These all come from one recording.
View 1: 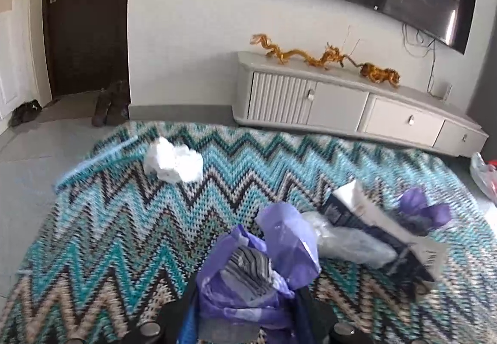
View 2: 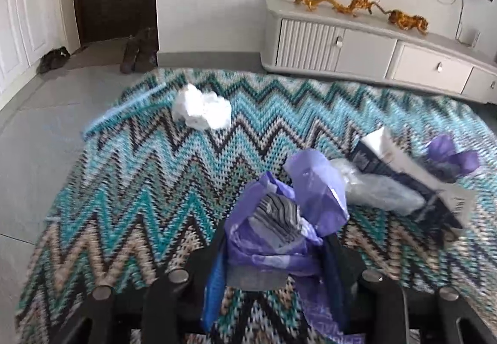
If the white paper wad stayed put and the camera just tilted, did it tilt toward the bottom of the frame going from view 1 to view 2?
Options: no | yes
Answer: yes
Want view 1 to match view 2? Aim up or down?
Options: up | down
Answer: down
